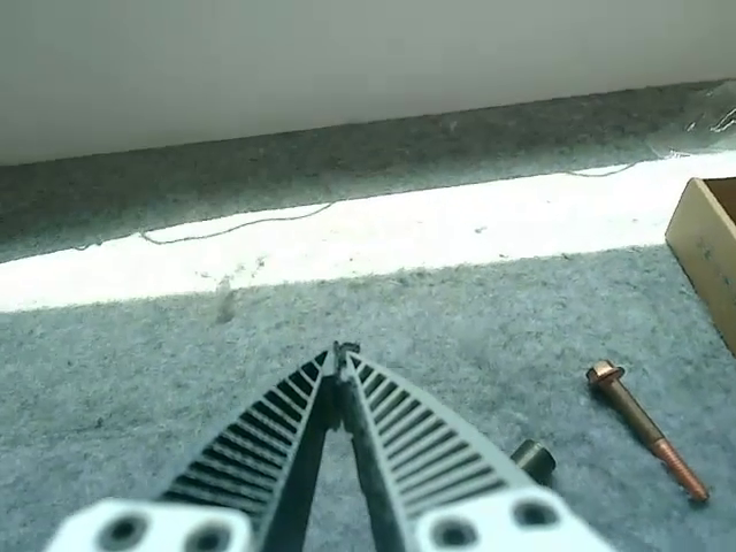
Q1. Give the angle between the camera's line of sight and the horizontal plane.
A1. 46°.

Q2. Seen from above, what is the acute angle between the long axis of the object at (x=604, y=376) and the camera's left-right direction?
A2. 62°.

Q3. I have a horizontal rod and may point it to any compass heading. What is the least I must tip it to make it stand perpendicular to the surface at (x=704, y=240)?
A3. 1°.

